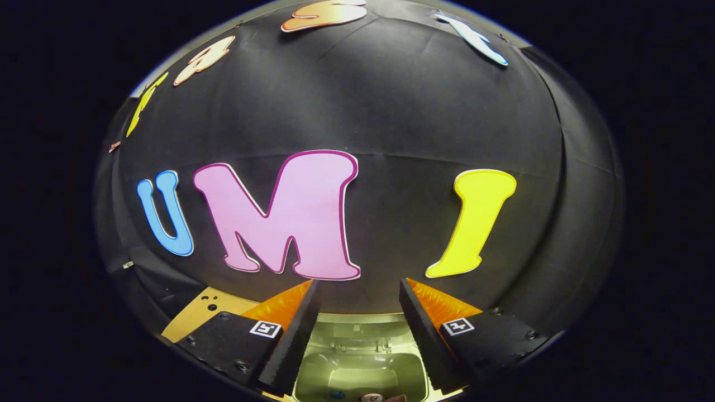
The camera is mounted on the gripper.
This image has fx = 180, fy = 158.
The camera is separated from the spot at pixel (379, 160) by 26.0cm.
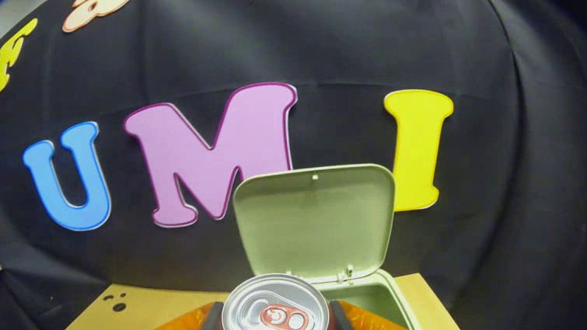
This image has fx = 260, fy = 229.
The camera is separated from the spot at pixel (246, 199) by 28.0cm.
